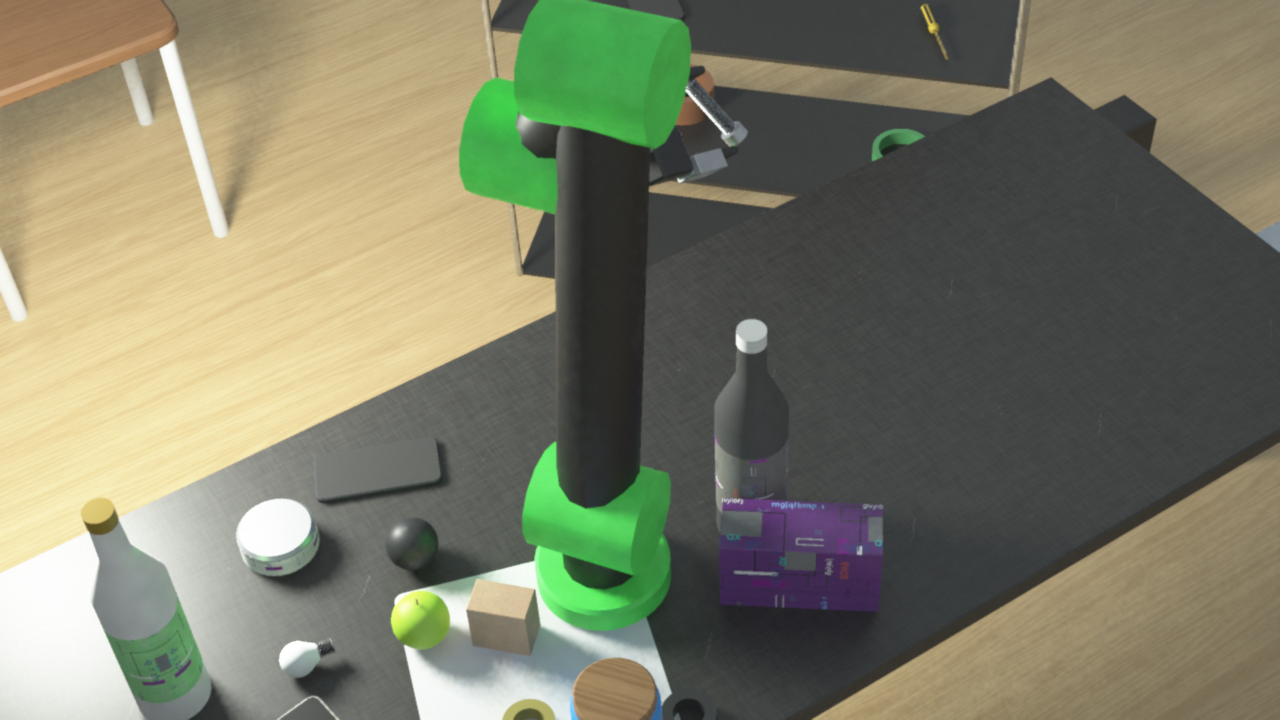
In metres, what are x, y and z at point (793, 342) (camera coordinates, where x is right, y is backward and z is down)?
(0.183, -2.169, -0.021)

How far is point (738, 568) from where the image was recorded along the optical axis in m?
1.866

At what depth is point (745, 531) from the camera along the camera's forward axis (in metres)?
1.857

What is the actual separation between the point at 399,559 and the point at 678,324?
47.5 centimetres

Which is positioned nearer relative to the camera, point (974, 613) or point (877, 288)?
point (974, 613)

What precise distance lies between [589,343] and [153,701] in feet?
1.900

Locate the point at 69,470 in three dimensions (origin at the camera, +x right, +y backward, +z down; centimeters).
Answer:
(-91.9, -293.8, 17.8)

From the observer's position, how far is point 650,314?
221.1 cm

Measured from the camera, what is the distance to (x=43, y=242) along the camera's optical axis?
331.2cm

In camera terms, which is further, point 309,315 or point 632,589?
point 309,315

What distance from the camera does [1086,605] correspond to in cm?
267.4

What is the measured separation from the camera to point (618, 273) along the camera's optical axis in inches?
64.50

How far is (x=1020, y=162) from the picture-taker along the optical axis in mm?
2370

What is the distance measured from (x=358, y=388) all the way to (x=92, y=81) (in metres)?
1.051

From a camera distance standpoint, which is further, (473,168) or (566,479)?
(566,479)

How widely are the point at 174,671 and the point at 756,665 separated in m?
0.581

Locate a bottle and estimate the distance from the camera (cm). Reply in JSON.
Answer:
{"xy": [751, 426], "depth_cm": 182.3}

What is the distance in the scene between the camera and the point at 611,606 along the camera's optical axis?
1.878 metres
